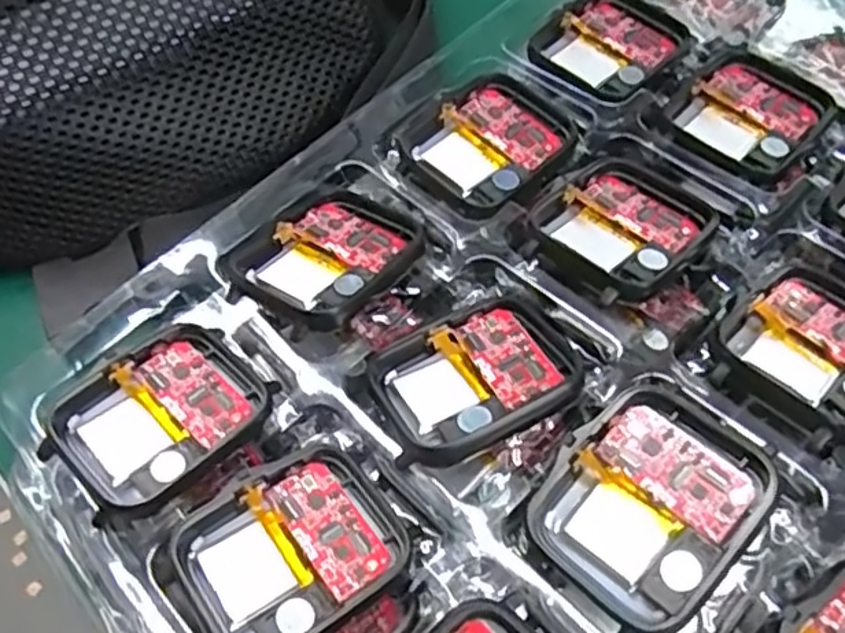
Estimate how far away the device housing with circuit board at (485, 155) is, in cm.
21.9
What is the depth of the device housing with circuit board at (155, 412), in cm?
18.0
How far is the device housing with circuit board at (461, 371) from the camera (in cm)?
17.8
